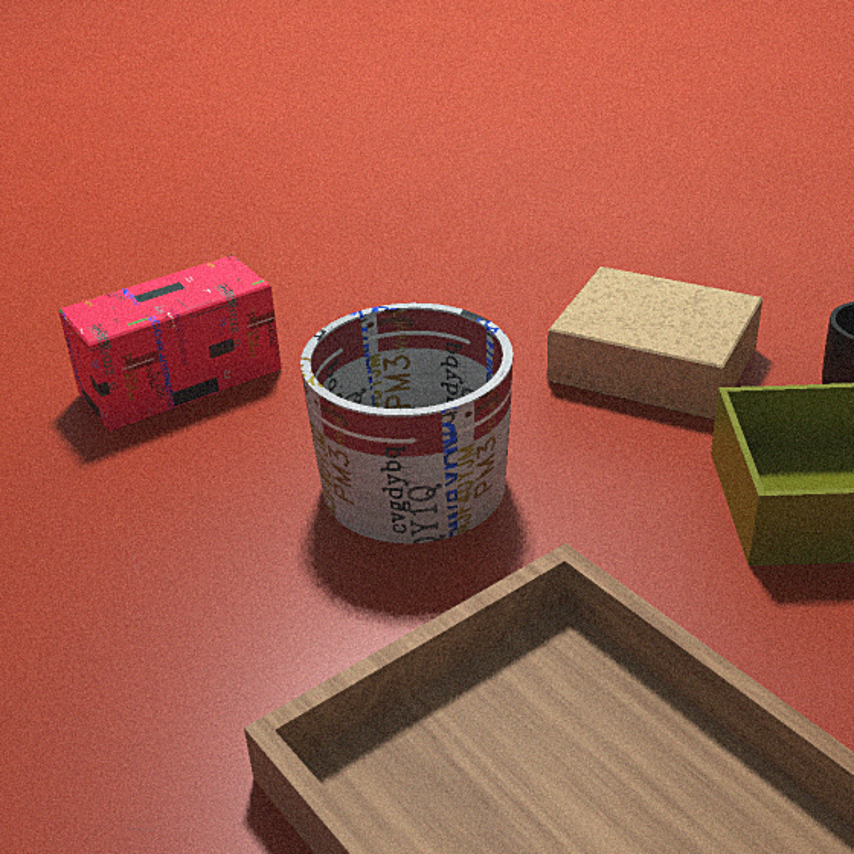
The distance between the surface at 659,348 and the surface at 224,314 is 16.5 cm.
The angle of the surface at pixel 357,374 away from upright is 3 degrees.
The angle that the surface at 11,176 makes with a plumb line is 90 degrees.
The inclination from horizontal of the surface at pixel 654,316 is 0 degrees.
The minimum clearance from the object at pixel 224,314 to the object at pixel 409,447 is 6.1 cm.
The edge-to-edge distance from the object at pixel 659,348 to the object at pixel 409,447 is 4.8 cm.
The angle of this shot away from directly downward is 55 degrees.
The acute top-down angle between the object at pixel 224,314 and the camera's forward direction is 58 degrees.
